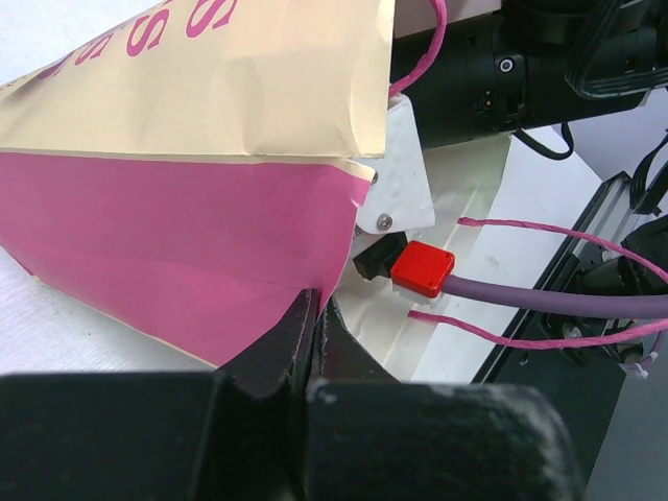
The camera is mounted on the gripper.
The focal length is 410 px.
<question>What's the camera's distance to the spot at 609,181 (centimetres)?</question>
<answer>67.3 centimetres.</answer>
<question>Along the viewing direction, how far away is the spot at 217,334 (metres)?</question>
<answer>0.184 metres.</answer>
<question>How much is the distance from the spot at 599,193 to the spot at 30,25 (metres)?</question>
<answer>0.757 metres.</answer>
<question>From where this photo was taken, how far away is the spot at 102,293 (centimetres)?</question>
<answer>22.2 centimetres.</answer>
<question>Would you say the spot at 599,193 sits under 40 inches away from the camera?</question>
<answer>Yep.</answer>
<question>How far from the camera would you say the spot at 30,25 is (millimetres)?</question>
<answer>363 millimetres.</answer>
